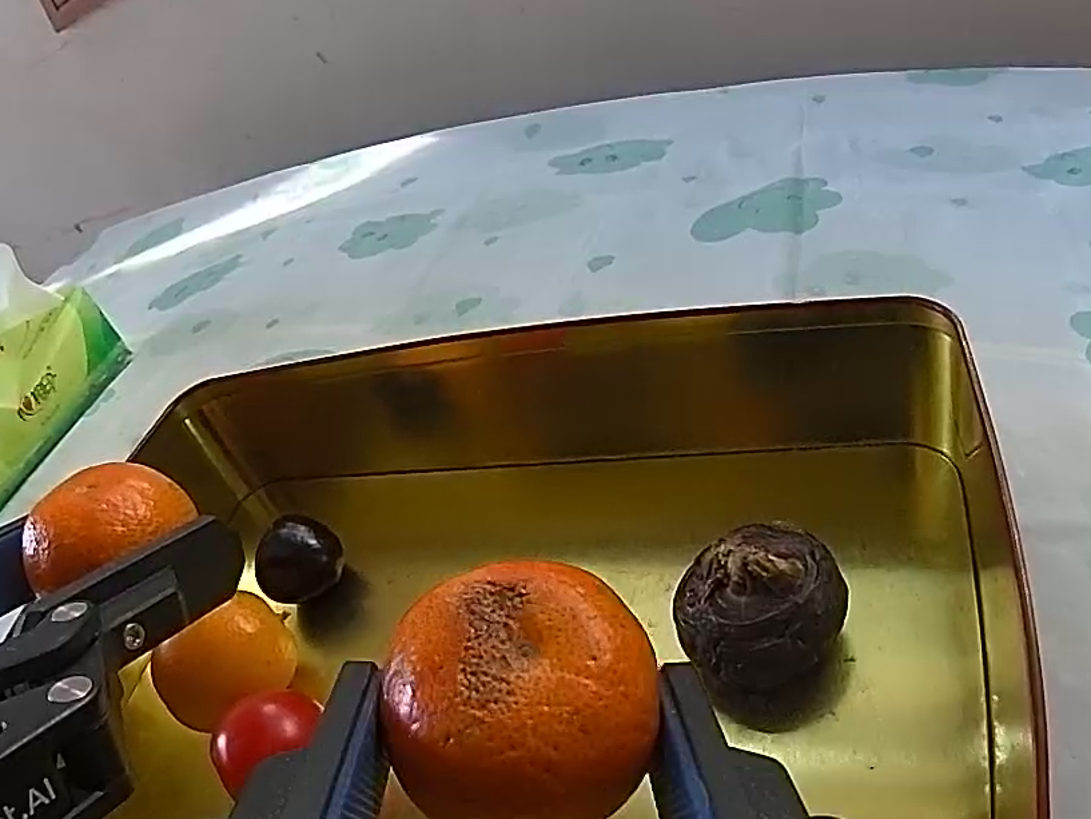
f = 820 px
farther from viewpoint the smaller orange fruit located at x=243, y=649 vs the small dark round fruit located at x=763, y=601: The smaller orange fruit.
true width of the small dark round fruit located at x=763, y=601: 3.6 cm.
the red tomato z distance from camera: 17.5 cm.
